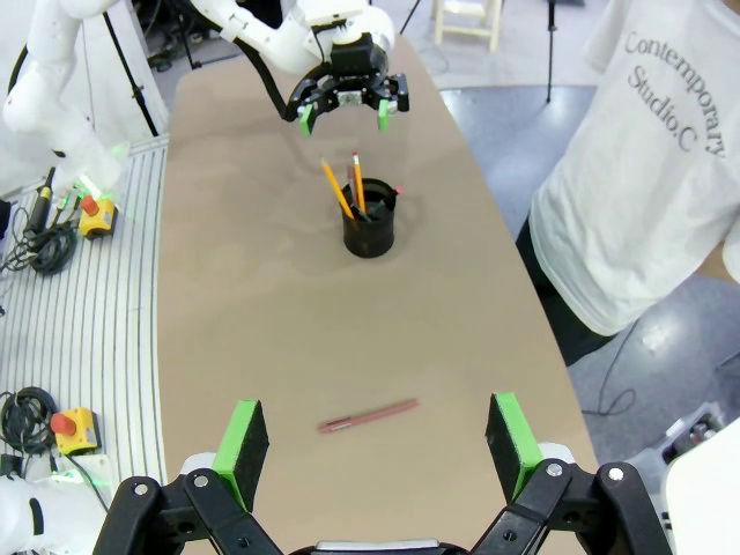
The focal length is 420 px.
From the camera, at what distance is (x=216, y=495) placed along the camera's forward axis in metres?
0.092

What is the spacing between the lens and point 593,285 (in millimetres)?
674

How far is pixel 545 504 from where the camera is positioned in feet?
0.280

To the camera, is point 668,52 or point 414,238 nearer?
point 668,52

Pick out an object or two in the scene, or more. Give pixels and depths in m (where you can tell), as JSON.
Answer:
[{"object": "table", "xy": [254, 324], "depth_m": 0.615}, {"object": "reddish-brown pen", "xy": [369, 416], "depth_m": 0.548}, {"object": "mesh pen holder", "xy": [369, 231]}]

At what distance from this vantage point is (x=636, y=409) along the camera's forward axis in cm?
142.6

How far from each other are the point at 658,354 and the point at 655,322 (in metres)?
0.156

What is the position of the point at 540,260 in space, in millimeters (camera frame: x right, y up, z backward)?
(338, 55, -789)

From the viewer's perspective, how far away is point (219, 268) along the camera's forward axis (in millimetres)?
659

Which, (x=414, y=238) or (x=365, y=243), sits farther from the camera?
(x=414, y=238)

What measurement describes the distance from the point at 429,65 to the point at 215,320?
2368 mm

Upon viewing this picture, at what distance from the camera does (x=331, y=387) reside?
0.571 metres

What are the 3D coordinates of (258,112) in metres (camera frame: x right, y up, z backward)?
(-0.241, 0.378, -0.832)

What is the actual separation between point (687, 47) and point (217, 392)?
31.16 inches

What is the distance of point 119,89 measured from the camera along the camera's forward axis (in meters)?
1.579

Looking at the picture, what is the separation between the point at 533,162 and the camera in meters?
2.035

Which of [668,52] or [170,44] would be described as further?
[170,44]

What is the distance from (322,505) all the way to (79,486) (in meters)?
0.480
